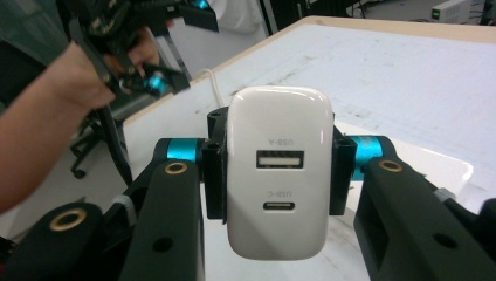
[request] Guess the length of the white USB charger.
[reply] ~2.1 inches
[request] open gripper how much for the white USB charger?
[reply] ~1.2 inches
[request] distance camera the white USB charger
[reply] ~3.0 inches
